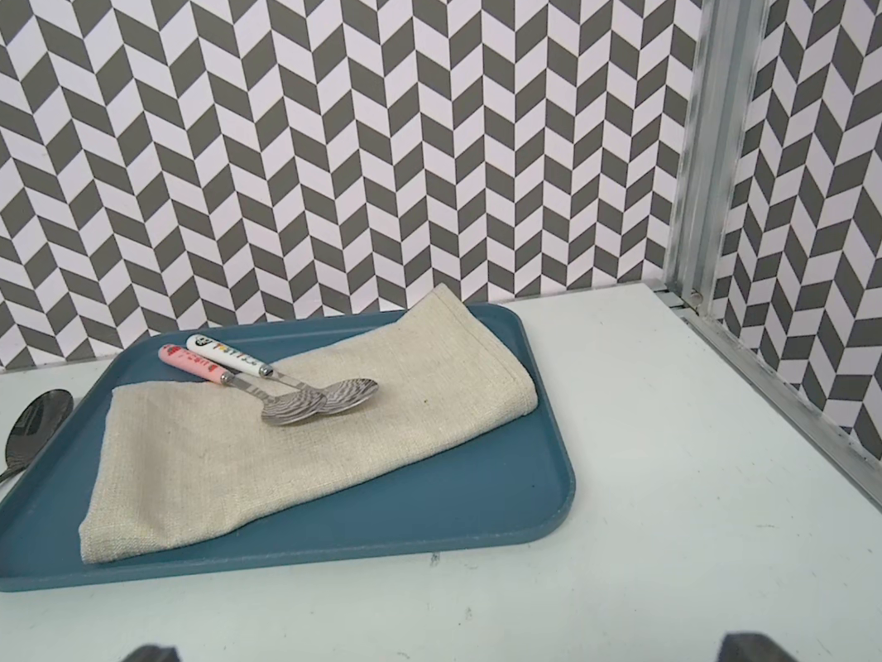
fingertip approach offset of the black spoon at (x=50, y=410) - 239 mm.
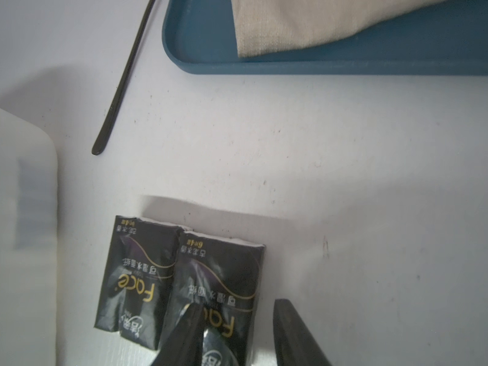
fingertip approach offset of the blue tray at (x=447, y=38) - 61 mm.
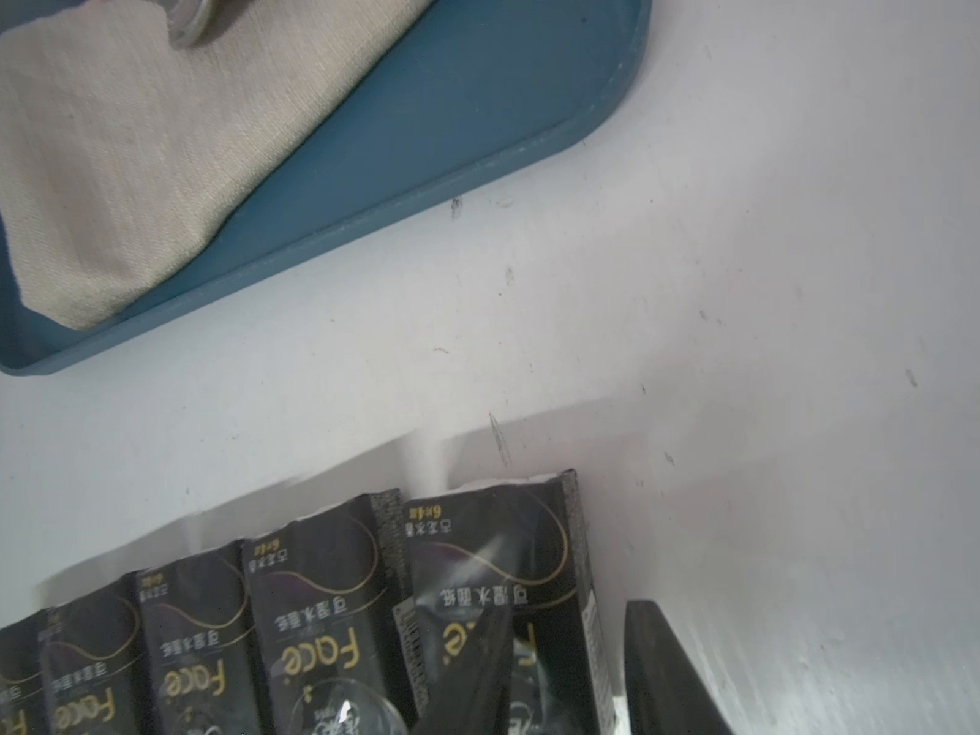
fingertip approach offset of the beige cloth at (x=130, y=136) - 121 mm.
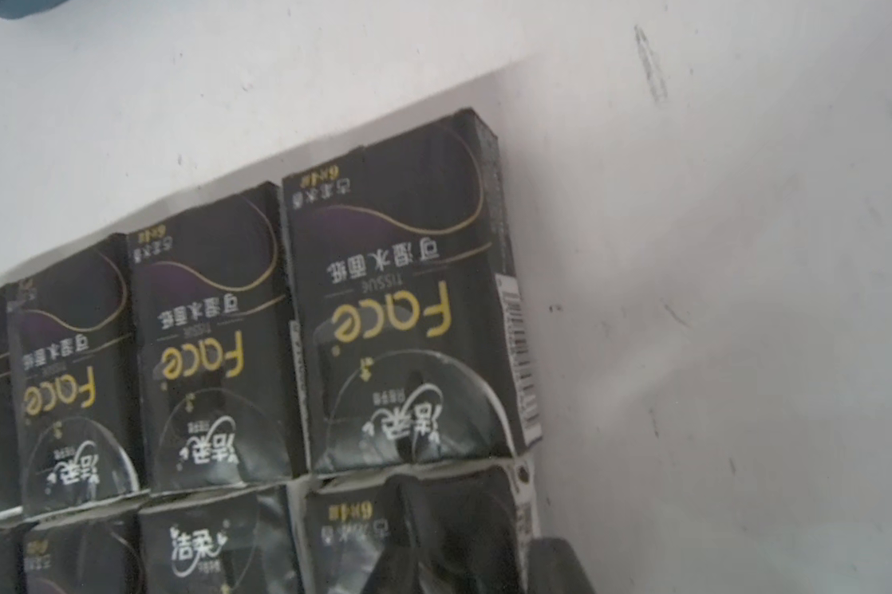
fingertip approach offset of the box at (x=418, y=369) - 19 mm.
